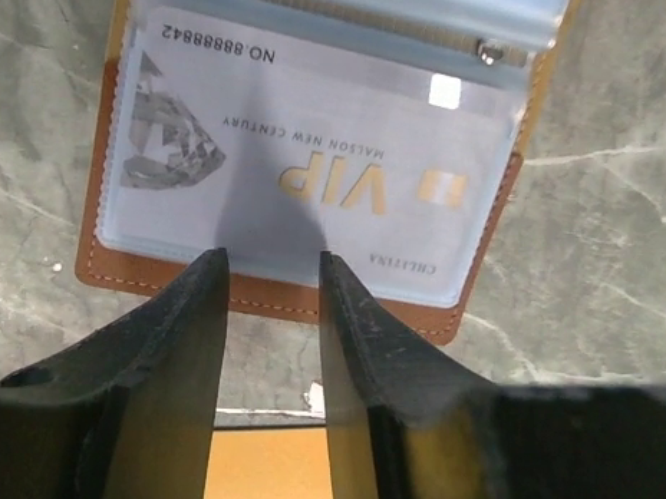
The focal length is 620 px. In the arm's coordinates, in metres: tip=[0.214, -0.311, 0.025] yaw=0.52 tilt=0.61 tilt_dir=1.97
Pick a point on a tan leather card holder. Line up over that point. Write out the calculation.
Tan leather card holder: at (266, 301)
Spot straight below the gripper: (272, 256)
Gap right in the picture ≈ -0.002 m
Gap up in the picture ≈ -0.014 m
Picture right, in the arm's axes = (cos(yaw), sin(yaw)) = (cos(0.52), sin(0.52)) = (0.868, 0.497)
Picture up, in the arm's axes = (-sin(yaw), cos(yaw)) = (-0.497, 0.868)
Move = gap right × picture right + gap up × picture up = -0.002 × (0.868, 0.497) + (-0.014) × (-0.497, 0.868) = (0.005, -0.013) m
Target = tip + move = (0.214, -0.311) + (0.005, -0.013) = (0.219, -0.324) m
Length of the move = √(0.005² + (-0.013)²) = 0.014 m
Lined up to begin with (within 0.02 m)? 0.014 < 0.02, so yes
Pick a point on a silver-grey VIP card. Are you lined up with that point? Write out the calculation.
Silver-grey VIP card: at (309, 154)
Spot straight below the gripper: (272, 256)
Gap right in the picture ≈ 0.009 m
Gap up in the picture ≈ 0.027 m
Picture right, in the arm's axes = (cos(yaw), sin(yaw)) = (cos(0.52), sin(0.52)) = (0.868, 0.497)
Picture up, in the arm's axes = (-sin(yaw), cos(yaw)) = (-0.497, 0.868)
Move = gap right × picture right + gap up × picture up = 0.009 × (0.868, 0.497) + 0.027 × (-0.497, 0.868) = (-0.006, 0.028) m
Target = tip + move = (0.214, -0.311) + (-0.006, 0.028) = (0.208, -0.283) m
Length of the move = √((-0.006)² + 0.028²) = 0.029 m
Lined up (within 0.02 m)? 0.029 ≥ 0.02, so no
